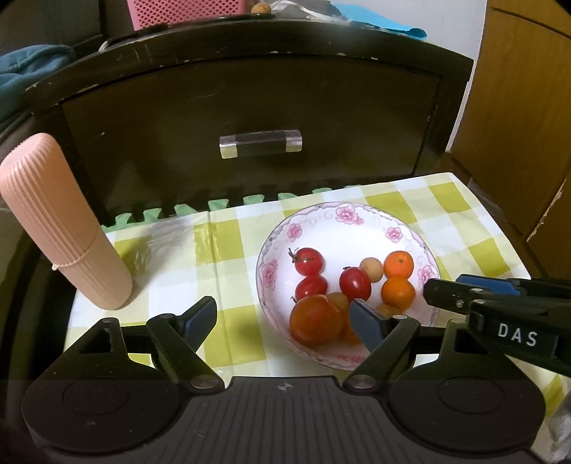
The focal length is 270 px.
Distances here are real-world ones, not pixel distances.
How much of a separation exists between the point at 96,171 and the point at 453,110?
474 millimetres

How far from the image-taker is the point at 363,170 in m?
0.34

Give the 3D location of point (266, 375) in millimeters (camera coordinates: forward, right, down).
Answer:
(212, -16, 117)

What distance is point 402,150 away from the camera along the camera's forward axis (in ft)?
1.08

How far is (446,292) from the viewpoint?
14.7 cm

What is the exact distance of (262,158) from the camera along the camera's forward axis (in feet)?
1.00

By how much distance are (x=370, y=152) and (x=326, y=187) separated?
3.06 inches

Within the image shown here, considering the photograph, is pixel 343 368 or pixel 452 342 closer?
pixel 452 342

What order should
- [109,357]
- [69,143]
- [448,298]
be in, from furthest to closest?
[69,143], [448,298], [109,357]

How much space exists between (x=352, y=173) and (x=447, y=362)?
1.037 feet

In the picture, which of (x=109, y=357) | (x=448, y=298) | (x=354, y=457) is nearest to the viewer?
(x=354, y=457)

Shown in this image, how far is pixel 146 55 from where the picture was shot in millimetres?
183

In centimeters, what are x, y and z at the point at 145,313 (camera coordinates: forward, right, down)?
(24.1, -14.4, 7.4)

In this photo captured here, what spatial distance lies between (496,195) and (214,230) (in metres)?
0.82

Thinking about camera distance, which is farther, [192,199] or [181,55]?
[192,199]

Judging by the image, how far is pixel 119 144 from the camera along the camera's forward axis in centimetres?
24.8

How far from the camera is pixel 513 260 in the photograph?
0.902 ft

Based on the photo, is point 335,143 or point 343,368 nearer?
point 343,368

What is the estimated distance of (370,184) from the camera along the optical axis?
35.7 cm

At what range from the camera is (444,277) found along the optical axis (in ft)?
0.89

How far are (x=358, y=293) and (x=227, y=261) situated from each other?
14.1 centimetres

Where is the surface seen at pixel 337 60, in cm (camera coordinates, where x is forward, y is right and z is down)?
(22.6, 5.4, -18.6)

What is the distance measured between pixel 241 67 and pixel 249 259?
20.1cm
